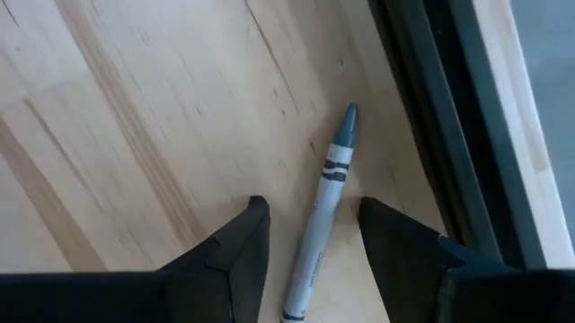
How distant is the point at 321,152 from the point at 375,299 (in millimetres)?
63

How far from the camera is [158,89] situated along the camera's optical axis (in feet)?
0.314

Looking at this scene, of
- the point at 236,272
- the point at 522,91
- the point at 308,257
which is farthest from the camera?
the point at 308,257

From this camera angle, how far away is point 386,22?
3.60 inches

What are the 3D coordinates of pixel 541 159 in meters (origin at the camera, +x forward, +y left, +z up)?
(0.089, -0.077, 0.001)

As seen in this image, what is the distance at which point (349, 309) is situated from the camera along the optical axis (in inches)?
4.48

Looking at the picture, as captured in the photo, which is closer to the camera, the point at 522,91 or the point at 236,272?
the point at 236,272

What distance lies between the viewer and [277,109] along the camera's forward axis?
9.8 cm

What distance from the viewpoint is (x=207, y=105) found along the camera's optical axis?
0.097 meters

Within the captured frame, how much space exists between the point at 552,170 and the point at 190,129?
0.390 ft

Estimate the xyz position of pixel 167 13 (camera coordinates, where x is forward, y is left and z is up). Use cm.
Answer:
(9.1, 4.0, 4.7)

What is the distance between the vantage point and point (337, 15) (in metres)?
0.092

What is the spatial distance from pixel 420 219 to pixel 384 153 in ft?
0.094

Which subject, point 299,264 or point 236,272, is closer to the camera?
point 236,272

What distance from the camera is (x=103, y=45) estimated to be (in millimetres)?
93

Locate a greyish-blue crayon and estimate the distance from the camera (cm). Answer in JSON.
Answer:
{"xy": [328, 211], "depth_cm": 10.0}

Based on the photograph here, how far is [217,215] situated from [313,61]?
63 millimetres

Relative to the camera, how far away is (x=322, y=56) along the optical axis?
0.310ft

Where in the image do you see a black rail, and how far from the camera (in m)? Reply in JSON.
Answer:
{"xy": [431, 135], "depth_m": 0.097}
